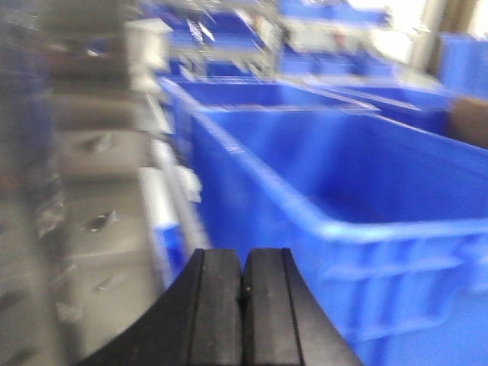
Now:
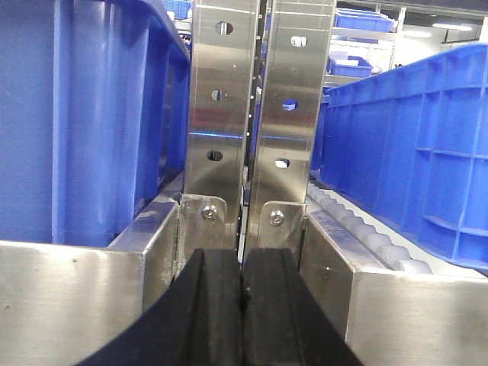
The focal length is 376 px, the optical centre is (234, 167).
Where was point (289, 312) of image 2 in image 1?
on the gripper
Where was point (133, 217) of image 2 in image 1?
out of view
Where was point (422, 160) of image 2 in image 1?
hidden
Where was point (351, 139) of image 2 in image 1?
[229, 200]
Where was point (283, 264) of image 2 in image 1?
on the gripper
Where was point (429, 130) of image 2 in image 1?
hidden
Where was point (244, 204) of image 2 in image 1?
out of view
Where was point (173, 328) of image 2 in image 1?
on the gripper
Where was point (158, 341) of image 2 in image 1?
on the gripper
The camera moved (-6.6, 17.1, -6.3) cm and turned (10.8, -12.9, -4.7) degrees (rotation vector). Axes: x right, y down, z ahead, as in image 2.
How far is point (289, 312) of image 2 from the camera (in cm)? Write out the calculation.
Match in image 1: it moves with the camera, so can't triangulate
Estimated depth ~ 8.0 cm
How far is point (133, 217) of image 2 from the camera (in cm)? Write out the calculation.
Match in image 1: out of view, so can't triangulate
Estimated depth ~ 26.5 cm
